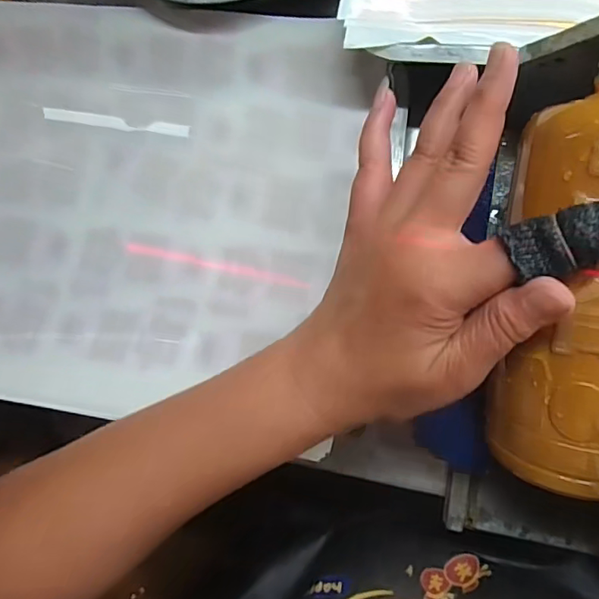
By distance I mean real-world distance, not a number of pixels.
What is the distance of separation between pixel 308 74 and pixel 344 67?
0.082ft

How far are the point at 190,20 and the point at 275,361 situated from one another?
256 millimetres

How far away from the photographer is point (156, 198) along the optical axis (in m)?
0.373

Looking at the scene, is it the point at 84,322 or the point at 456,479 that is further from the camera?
the point at 84,322

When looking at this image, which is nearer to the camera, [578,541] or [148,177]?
[578,541]

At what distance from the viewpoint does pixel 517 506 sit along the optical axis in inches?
11.32

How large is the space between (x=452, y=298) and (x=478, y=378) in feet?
0.126

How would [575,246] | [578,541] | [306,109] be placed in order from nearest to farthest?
[575,246] → [578,541] → [306,109]

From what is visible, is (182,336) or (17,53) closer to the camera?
(182,336)

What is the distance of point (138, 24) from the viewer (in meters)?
0.370

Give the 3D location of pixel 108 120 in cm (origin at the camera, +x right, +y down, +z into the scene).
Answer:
(-13.2, -13.0, 38.9)

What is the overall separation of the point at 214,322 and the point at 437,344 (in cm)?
18.7

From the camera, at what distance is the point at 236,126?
1.189 ft

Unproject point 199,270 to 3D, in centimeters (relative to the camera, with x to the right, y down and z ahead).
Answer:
(-6.2, -2.1, 36.0)

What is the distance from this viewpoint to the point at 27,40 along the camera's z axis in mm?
392

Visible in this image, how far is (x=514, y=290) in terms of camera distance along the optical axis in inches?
7.33

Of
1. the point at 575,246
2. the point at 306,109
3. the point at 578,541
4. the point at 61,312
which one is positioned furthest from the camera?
the point at 61,312

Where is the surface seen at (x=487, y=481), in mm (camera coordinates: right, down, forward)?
(107, 101, 293)

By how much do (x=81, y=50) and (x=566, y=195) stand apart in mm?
349

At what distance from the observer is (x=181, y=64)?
0.370 metres

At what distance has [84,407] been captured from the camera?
1.203ft

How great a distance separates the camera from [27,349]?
389 mm

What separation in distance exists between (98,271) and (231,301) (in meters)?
0.098
